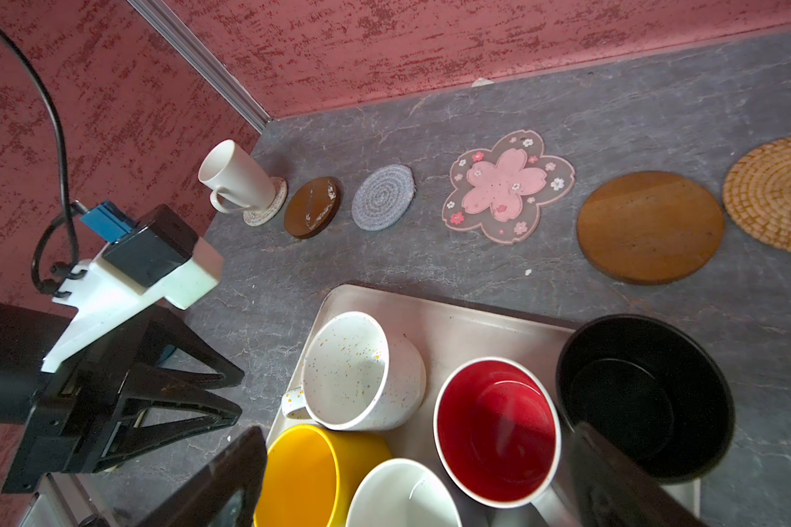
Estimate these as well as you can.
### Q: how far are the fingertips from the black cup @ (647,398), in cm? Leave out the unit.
22.9

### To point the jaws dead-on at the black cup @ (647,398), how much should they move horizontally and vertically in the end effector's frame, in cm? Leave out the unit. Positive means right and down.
(17.7, 9.7)

